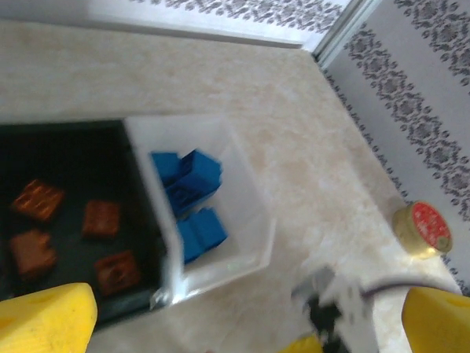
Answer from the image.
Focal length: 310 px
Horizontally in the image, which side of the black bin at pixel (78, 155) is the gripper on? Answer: right
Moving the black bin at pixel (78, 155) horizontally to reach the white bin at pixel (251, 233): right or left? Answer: right
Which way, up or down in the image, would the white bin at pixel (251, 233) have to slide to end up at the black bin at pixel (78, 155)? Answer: up
